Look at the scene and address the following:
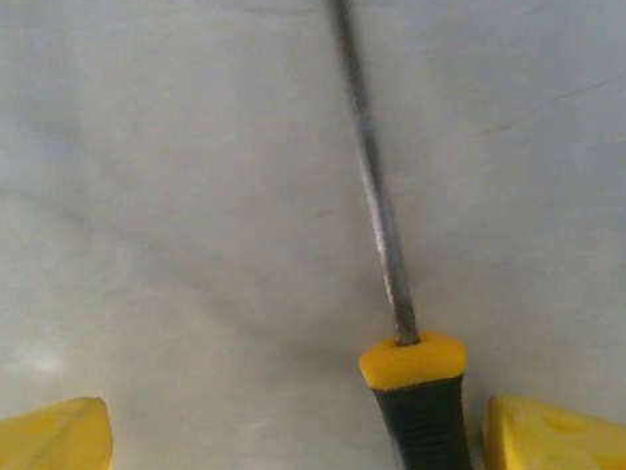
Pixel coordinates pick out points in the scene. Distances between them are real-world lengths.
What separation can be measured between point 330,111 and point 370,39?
1.4cm

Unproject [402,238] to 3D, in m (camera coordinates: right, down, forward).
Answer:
(0.015, 0.001, 0.092)

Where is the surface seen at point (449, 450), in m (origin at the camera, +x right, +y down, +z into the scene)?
(0.022, 0.035, 0.087)

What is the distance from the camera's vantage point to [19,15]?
91 mm

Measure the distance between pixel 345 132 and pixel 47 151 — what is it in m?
0.054

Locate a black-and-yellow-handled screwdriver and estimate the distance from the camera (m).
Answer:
(421,422), 0.087 m

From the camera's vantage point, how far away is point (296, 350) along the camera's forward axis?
0.311 feet

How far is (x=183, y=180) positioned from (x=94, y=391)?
0.044 m

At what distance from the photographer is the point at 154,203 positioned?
93 mm

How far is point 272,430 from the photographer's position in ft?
0.317

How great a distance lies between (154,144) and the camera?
0.303 feet

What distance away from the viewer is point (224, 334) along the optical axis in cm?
9.5

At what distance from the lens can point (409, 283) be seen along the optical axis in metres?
0.092

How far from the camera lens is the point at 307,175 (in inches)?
3.60

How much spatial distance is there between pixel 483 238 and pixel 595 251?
0.061 feet
